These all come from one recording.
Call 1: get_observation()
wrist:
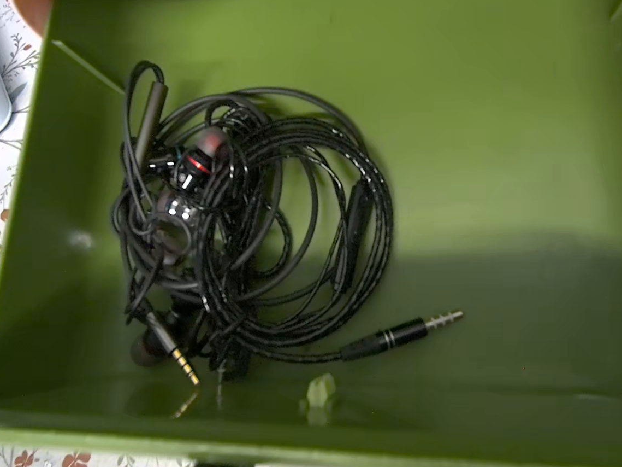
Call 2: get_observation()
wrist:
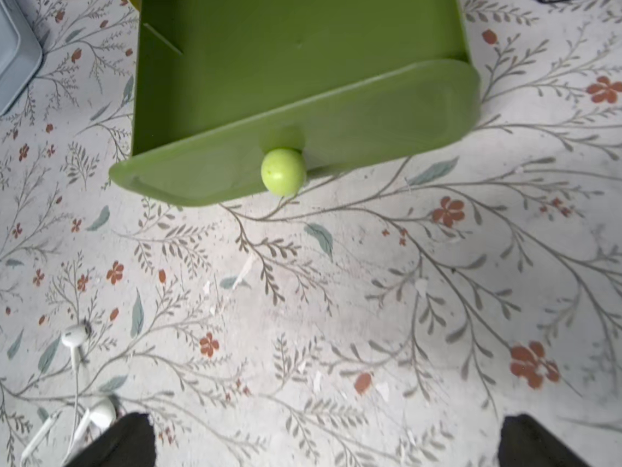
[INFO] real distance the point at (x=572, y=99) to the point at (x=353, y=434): 19 centimeters
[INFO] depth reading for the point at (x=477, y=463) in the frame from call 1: 6 centimeters
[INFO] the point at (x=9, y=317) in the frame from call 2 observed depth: 34 centimeters
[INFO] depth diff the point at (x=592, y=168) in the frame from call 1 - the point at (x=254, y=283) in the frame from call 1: -3 centimeters
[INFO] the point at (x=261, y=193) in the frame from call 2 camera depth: 25 centimeters
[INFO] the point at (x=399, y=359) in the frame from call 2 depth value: 19 centimeters
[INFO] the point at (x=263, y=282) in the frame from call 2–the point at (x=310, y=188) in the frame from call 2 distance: 6 centimeters
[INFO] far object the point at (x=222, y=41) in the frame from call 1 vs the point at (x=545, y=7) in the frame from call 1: the point at (x=222, y=41) in the frame from call 1
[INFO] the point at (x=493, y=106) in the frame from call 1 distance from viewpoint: 11 centimeters
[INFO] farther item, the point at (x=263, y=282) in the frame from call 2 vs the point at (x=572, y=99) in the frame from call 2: the point at (x=263, y=282) in the frame from call 2
